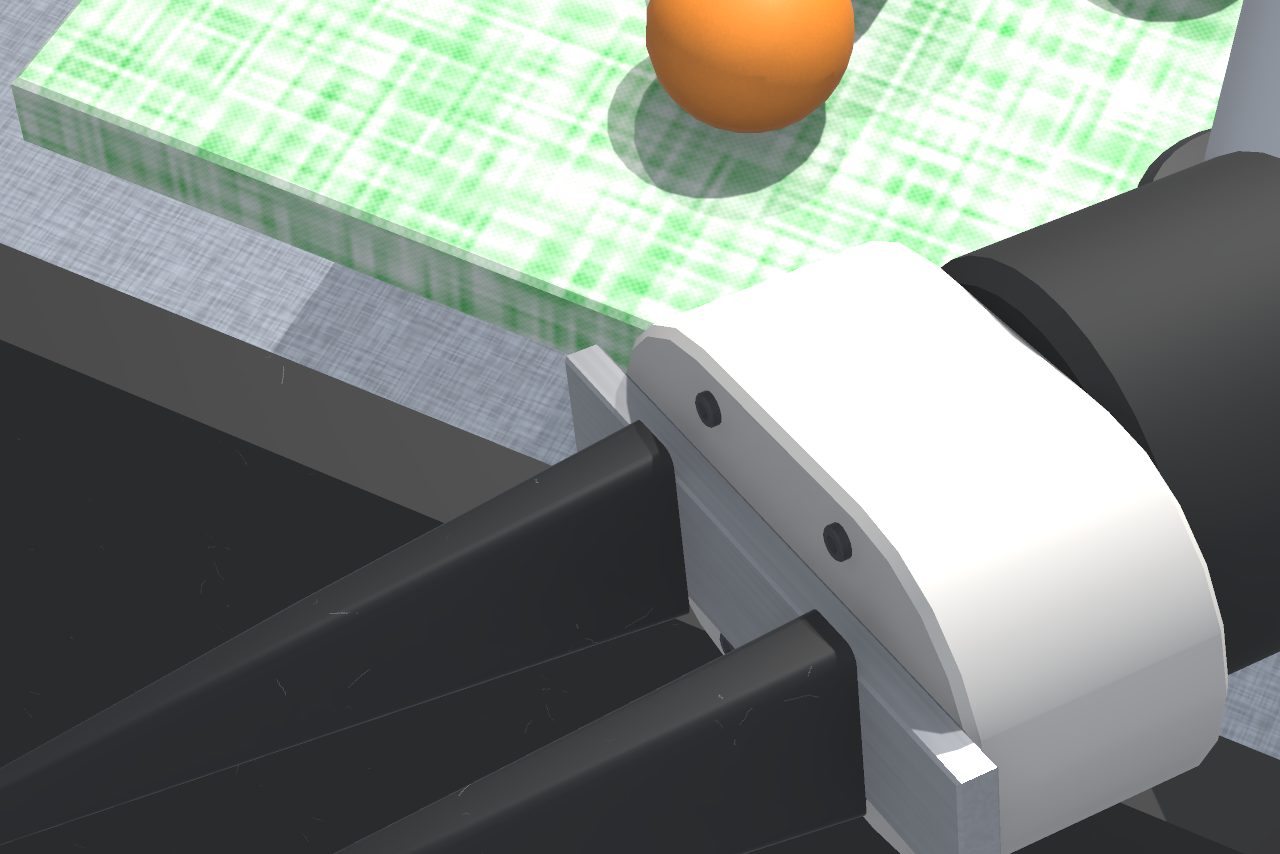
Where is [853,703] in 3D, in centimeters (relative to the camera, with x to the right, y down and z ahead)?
(2.7, 3.5, 37.5)

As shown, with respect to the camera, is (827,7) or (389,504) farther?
(827,7)

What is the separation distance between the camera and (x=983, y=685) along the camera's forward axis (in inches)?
14.30

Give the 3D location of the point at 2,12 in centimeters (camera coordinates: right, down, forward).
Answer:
(-46.5, -30.2, 218.0)

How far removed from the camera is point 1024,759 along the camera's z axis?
0.368m

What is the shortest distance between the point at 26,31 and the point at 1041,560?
189.2 centimetres

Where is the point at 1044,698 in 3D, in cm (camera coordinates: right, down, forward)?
(5.0, 3.3, 36.7)

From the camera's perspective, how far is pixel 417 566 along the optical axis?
0.398 m

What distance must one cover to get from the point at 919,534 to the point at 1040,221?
21.12 inches

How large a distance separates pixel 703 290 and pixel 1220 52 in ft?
0.621

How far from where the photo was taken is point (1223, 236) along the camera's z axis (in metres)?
0.401

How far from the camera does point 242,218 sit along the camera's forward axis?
0.921 metres

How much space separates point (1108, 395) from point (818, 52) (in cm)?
50.0

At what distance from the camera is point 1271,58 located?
2.536 feet

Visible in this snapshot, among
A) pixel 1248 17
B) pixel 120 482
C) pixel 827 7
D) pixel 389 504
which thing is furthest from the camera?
pixel 827 7

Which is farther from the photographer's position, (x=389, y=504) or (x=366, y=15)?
(x=366, y=15)

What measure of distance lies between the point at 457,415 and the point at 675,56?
1104 millimetres

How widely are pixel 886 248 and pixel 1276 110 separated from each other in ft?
1.287

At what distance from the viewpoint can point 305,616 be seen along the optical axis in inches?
15.52

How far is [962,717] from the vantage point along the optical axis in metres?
0.364

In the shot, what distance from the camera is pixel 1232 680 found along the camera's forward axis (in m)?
1.857

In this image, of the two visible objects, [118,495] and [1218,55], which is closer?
[118,495]

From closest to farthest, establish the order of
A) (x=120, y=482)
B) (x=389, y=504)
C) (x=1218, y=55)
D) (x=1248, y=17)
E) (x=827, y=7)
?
(x=389, y=504), (x=120, y=482), (x=1248, y=17), (x=827, y=7), (x=1218, y=55)
